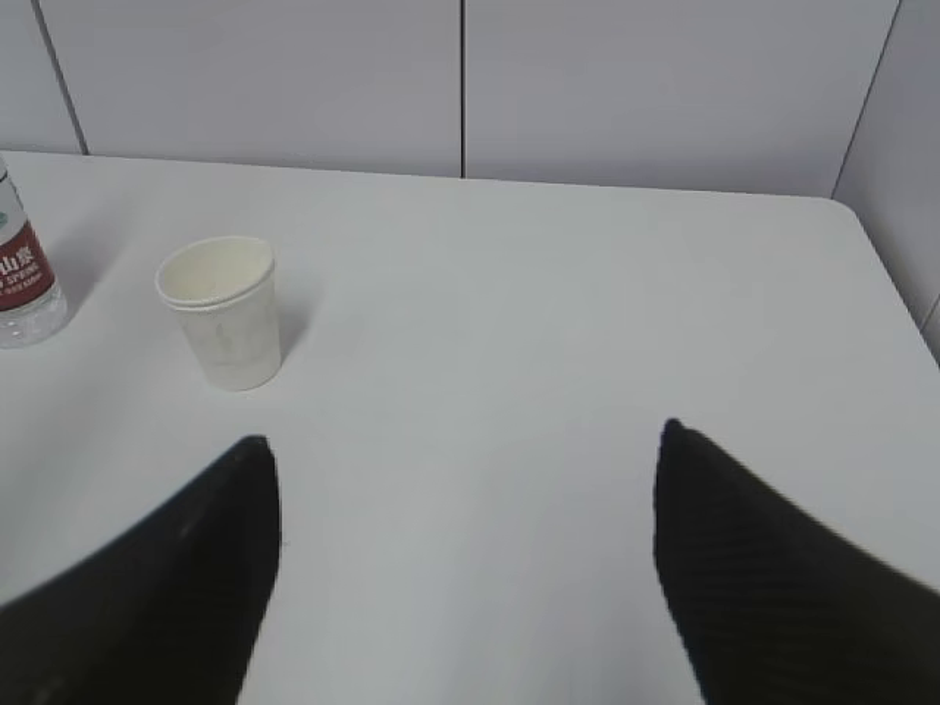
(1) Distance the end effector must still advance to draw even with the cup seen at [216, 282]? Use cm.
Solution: Still 37.6 centimeters.
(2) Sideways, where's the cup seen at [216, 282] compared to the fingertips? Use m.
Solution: Around 0.167 meters to the left.
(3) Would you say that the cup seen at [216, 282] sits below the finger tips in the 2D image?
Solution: No.
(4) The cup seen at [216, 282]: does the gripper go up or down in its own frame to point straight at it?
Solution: Shift down.
